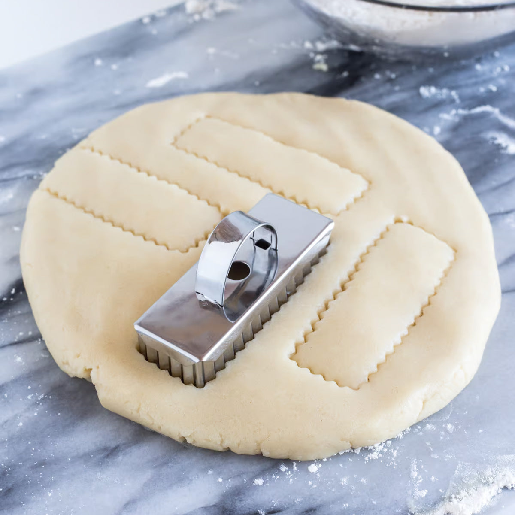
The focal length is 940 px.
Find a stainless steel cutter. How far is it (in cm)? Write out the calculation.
Position in the image: (232, 288)
Edges: (159, 365), (308, 210)
Span in the image = √((308 - 159)² + (365 - 210)²) = 215 px
Actual span ≈ 7.2 cm
Distance = focal length · actual span / span in the image = 940 · 7.2 / 215 = 31.5 cm
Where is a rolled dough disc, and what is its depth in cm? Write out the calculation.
Position in the image: (334, 320)
Edges: (25, 230), (497, 306)
Span in the image = √((497 - 25)² + (306 - 230)²) = 478 px
Actual span ≈ 17.6 cm
Distance = focal length · actual span / span in the image = 940 · 17.6 / 478 = 34.6 cm
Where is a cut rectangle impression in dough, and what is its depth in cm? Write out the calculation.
Position in the image: (274, 165)
Edges: (184, 131), (358, 195)
Span in the image = √((358 - 184)² + (195 - 131)²) = 185 px
Actual span ≈ 7.6 cm
Distance = focal length · actual span / span in the image = 940 · 7.6 / 185 = 38.6 cm
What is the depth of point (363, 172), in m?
0.378
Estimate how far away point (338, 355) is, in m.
0.318
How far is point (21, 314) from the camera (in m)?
0.351
